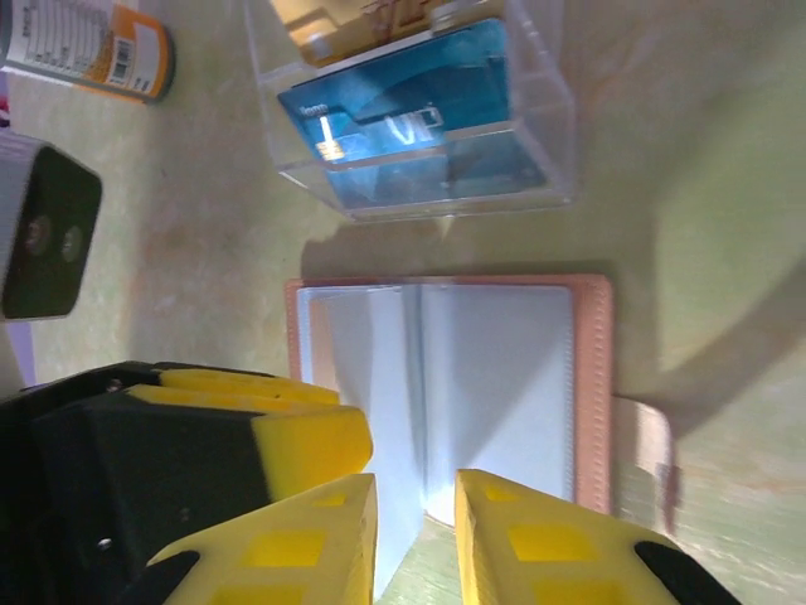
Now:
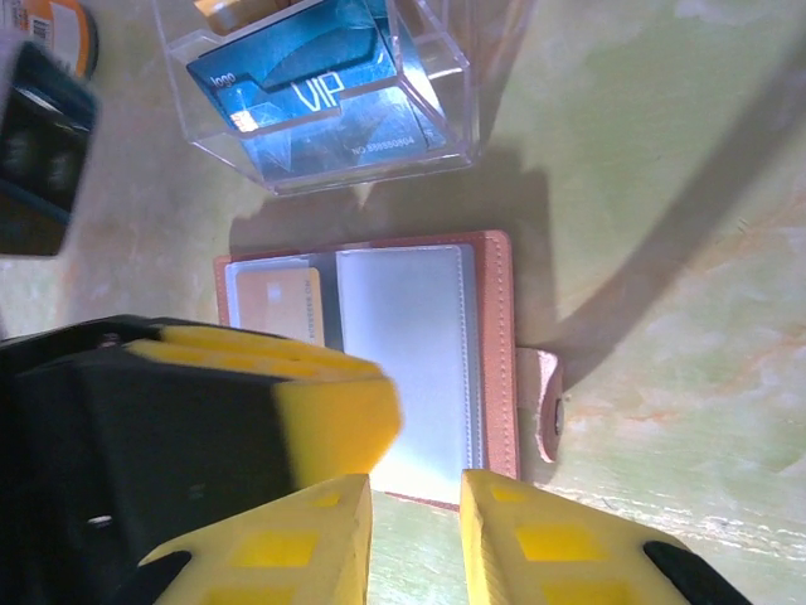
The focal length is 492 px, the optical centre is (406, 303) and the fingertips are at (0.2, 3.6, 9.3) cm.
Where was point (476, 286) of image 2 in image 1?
[572, 331]
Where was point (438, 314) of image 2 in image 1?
[528, 355]
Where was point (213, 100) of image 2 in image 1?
[300, 128]
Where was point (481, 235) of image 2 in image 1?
[579, 278]
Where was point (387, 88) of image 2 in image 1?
[496, 129]
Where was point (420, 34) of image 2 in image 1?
[527, 71]
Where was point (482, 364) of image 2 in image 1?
[575, 412]
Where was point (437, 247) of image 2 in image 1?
[529, 288]
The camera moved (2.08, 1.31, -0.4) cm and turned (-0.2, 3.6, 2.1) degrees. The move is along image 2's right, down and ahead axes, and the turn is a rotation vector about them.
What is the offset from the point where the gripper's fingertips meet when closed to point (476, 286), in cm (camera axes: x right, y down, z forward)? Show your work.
Match in image 1: (572, 331)
Lens distortion: small
Corrected for the turn = (572, 331) rotated by (0.2, -3.6, -2.1) degrees = (539, 323)
Shift in x = 539 - 476 = 63 px
Pixels from centre = 539 - 406 = 133 px
Depth = (focal length * move right - pixels from centre * move ahead) / shift = (492 * 2.08 - 133 * (-0.4)) / 63 = (1023.36 - (-53.2)) / 63 = 1076.56 / 63 = 17.1 cm
Right of the camera = (x - centre x) * depth / focal length = (476 - 406) * 17.1 / 492 = 2.4 cm
Down from the camera = (y - centre y) * depth / focal length = (286 - 303) * 17.1 / 492 = -0.6 cm
From the fingertips = (right, down, depth) - fingertips = (2.4, -0.6, 17.1) - (0.2, 3.6, 9.3) = (2.2, -4.2, 7.8) cm
Between the fingers? no
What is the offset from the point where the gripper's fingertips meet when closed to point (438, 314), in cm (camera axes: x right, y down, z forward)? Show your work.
Match in image 1: (528, 355)
Lens distortion: small
Corrected for the turn = (528, 355) rotated by (0.2, -3.6, -2.1) degrees = (497, 349)
Shift in x = 497 - 438 = 59 px
Pixels from centre = 497 - 406 = 91 px
Depth = (focal length * move right - pixels from centre * move ahead) / shift = (492 * 2.08 - 91 * (-0.4)) / 59 = (1023.36 - (-36.4)) / 59 = 1059.76 / 59 = 18.0 cm
Right of the camera = (x - centre x) * depth / focal length = (438 - 406) * 18.0 / 492 = 1.2 cm
Down from the camera = (y - centre y) * depth / focal length = (314 - 303) * 18.0 / 492 = 0.4 cm
From the fingertips = (right, down, depth) - fingertips = (1.2, 0.4, 18.0) - (0.2, 3.6, 9.3) = (1.0, -3.2, 8.7) cm
Between the fingers? no
